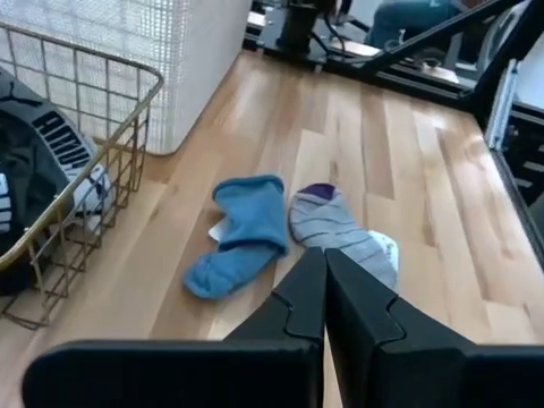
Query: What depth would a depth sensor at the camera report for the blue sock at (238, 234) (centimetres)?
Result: About 32.2 cm.
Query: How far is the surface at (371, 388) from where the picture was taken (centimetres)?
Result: About 6.1 cm.
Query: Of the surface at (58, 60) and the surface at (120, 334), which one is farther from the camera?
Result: The surface at (58, 60).
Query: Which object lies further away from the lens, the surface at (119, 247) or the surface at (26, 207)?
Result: The surface at (119, 247).
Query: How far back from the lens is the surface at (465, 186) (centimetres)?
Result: About 51.6 cm.
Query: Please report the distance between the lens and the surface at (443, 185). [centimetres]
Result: About 50.9 cm.
